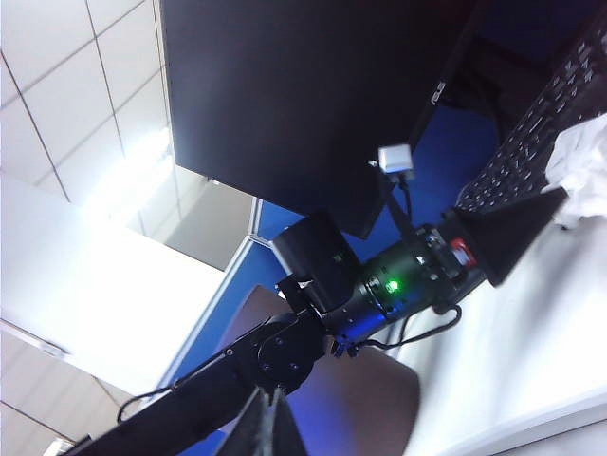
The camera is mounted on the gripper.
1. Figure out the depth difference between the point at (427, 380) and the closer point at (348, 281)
19.6 centimeters.
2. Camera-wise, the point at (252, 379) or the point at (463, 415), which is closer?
The point at (252, 379).
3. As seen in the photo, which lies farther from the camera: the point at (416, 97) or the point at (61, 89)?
The point at (61, 89).
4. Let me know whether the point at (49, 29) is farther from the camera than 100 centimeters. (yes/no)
Yes.
